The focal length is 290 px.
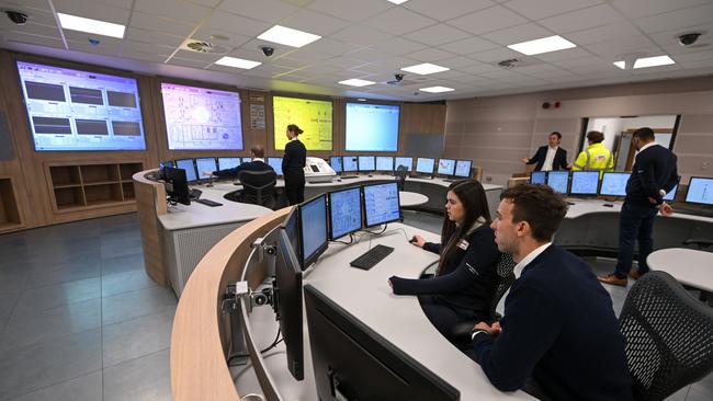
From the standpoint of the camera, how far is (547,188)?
3.57 ft

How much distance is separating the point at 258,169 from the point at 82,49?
2872 mm

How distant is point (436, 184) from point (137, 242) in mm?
5028

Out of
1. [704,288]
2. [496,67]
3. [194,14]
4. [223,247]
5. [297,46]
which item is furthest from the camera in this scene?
[496,67]

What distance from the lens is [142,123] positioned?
17.7ft

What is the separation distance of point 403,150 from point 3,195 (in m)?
7.90

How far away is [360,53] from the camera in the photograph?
390 centimetres

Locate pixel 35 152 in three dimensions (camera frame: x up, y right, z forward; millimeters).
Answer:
(732, -4920, 4465)

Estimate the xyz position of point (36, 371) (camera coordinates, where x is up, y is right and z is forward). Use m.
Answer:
(-1.06, -1.97, 1.79)

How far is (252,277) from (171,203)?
6.54 feet

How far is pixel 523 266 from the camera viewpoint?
3.39 ft

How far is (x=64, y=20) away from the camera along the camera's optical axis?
2.97 meters

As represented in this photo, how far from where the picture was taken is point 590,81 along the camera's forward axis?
208 inches

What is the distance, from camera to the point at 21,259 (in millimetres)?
3371

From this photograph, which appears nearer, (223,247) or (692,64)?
(223,247)

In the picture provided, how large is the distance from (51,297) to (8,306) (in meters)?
0.25

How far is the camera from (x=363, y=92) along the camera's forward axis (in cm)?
692

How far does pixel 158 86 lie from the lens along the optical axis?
5469 millimetres

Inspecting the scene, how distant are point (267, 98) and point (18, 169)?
4249 millimetres

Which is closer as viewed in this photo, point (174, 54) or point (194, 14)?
point (194, 14)

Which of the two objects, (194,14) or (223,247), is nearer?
(223,247)

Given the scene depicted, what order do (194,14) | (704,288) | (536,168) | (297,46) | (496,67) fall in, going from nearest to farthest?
(704,288)
(194,14)
(297,46)
(496,67)
(536,168)

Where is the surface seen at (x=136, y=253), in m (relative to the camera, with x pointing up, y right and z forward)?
(-0.65, -2.71, 3.58)
